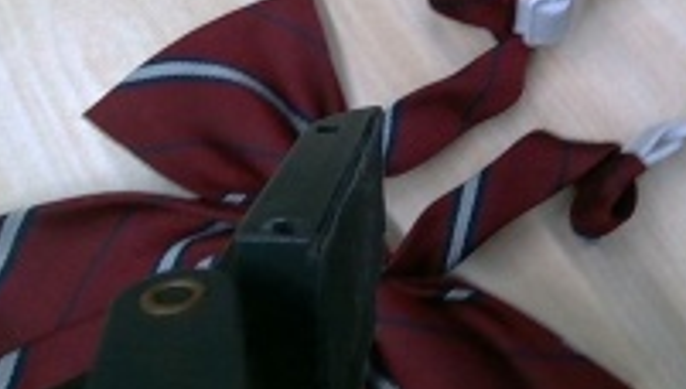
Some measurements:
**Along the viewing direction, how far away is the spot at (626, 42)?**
165 millimeters.

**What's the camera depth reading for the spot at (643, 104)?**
163 millimeters.

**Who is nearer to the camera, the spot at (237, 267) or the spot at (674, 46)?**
The spot at (237, 267).

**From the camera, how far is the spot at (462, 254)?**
160 millimeters.

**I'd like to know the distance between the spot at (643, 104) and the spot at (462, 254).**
55 millimeters.

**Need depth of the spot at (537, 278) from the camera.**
164 millimeters.

